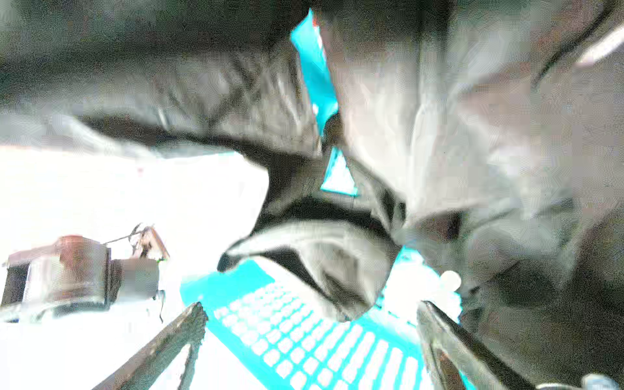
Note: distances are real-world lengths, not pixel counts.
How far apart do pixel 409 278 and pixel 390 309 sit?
0.03 m

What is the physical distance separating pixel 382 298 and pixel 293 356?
0.290 ft

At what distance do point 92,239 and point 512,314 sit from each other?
1.322 ft

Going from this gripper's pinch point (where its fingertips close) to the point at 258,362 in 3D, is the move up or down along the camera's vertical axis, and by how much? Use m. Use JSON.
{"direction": "down", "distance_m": 0.047}

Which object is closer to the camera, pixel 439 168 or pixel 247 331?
pixel 439 168

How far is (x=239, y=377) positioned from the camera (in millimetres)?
126

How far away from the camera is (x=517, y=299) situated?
134 millimetres

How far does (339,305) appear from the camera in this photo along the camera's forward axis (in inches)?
6.26

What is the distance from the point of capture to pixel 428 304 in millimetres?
89

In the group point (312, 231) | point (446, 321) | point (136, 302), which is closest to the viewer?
point (446, 321)

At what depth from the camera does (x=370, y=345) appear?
0.16 metres

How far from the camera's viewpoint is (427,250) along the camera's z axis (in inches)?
6.51

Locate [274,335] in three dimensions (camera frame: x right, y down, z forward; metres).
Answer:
(-0.024, 0.095, 0.154)

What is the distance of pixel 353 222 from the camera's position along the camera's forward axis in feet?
0.59

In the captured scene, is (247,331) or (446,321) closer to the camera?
(446,321)

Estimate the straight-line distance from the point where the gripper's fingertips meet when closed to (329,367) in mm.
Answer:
71

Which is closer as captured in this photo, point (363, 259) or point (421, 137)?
point (421, 137)

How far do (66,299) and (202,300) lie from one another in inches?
6.86

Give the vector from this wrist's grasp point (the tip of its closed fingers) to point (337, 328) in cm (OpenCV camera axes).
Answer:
(2.2, 5.1, 7.8)

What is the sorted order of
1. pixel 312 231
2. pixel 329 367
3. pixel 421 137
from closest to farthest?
1. pixel 421 137
2. pixel 329 367
3. pixel 312 231

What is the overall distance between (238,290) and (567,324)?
217 millimetres

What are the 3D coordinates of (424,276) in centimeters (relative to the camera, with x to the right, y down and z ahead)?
(9.4, 6.5, 17.7)

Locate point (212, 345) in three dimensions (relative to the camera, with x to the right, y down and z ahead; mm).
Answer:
(-62, 93, 141)

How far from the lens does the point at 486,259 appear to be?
0.474ft

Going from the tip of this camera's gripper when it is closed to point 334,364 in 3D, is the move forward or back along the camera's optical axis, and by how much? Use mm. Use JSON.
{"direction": "forward", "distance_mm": 47}

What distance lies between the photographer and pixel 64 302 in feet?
0.72

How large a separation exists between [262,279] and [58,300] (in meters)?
0.21
